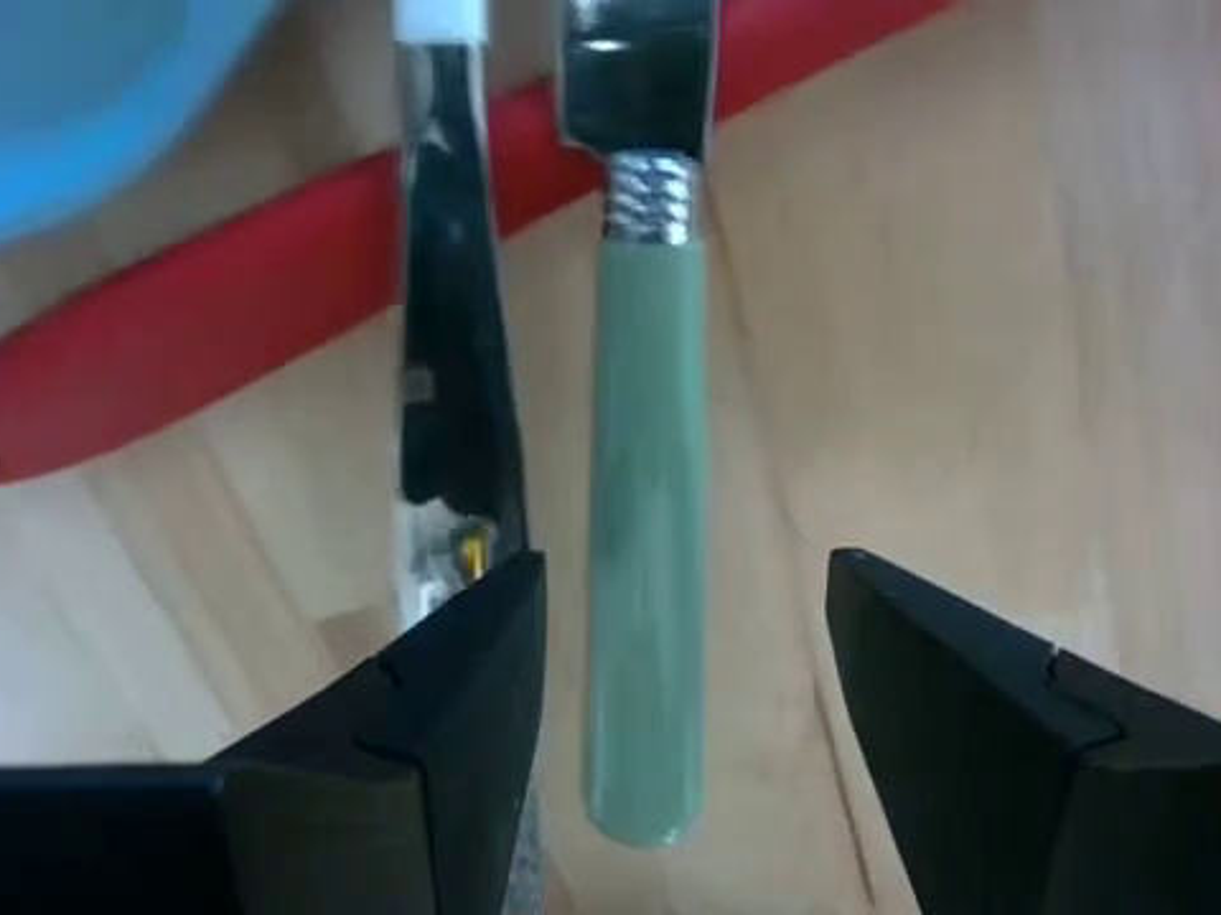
the pale green handle est. width (inches) ... 0.6
the pale green handle range from camera (inches) ... 4.1
distance from camera to the green-handled knife (inches) ... 3.6
